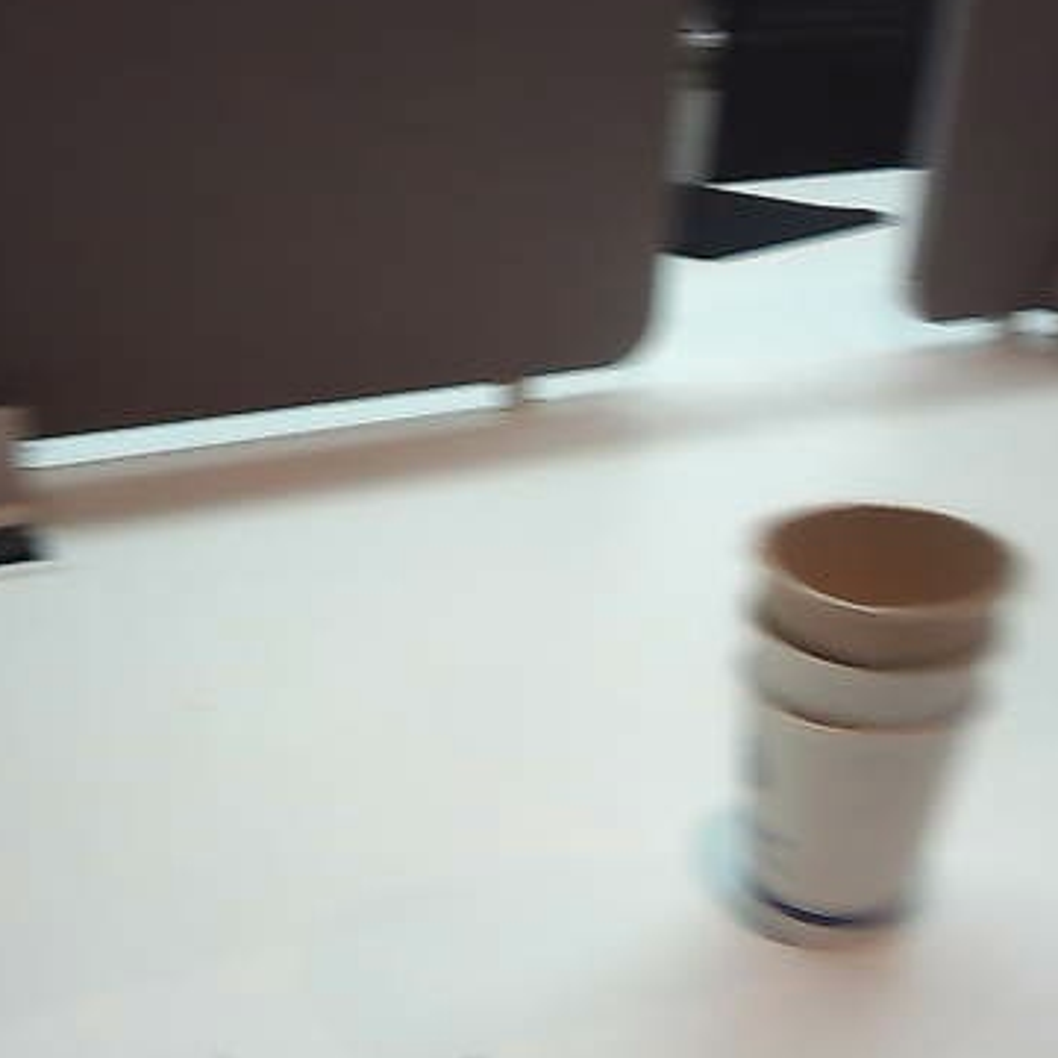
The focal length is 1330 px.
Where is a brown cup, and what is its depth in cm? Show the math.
Position in the image: (918, 577)
Edges: (768, 586), (1006, 586)
Apparent size = 1006 - 768 = 238 px
Real size ≈ 6.8 cm
Depth = focal length × real size / apparent size = 1330 × 6.8 / 238 = 38.0 cm
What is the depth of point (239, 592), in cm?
65.1
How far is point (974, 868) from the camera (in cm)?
44.7
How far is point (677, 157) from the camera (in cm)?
85.6
